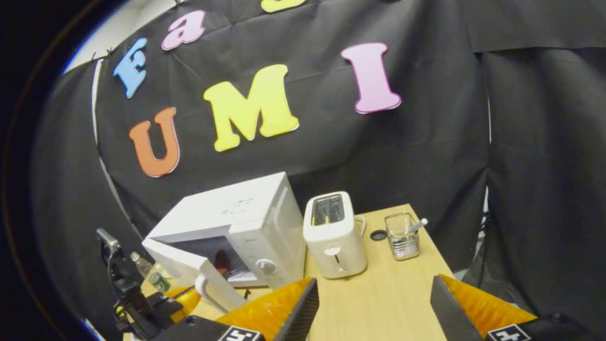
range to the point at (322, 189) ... 0.91 m
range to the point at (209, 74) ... 0.83 m
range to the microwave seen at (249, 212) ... 0.51 m
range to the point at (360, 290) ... 0.47 m
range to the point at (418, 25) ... 0.64 m
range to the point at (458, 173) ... 0.79 m
